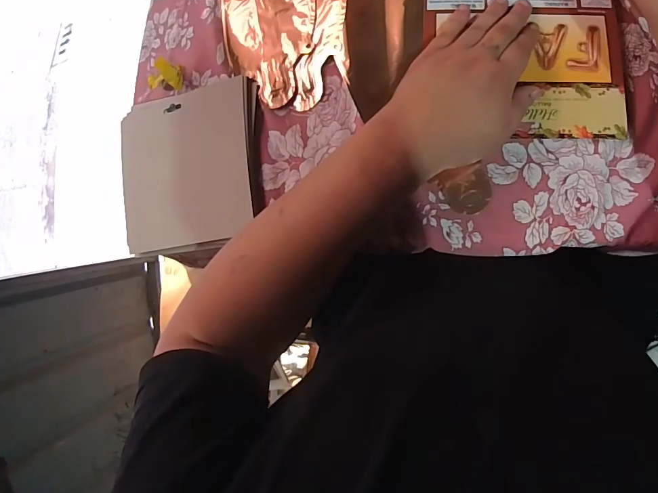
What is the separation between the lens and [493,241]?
35.9 centimetres

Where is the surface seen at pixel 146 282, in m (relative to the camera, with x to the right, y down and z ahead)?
(-0.692, 0.136, 1.444)

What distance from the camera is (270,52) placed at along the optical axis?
41.0 cm

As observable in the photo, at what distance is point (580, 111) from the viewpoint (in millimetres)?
311

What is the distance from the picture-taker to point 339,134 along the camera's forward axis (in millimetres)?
395

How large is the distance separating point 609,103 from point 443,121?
0.168 m

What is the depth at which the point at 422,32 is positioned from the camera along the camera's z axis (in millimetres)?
359

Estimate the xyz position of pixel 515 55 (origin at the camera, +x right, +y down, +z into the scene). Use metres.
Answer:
(0.151, -0.165, 0.301)

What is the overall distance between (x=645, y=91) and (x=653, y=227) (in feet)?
0.450

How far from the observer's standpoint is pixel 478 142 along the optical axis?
30.5cm

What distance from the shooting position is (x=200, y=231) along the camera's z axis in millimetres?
445

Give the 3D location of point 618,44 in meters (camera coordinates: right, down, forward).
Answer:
(0.259, -0.195, 0.288)

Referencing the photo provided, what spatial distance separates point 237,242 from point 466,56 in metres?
0.239

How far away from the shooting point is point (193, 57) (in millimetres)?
449

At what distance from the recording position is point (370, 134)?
305 mm
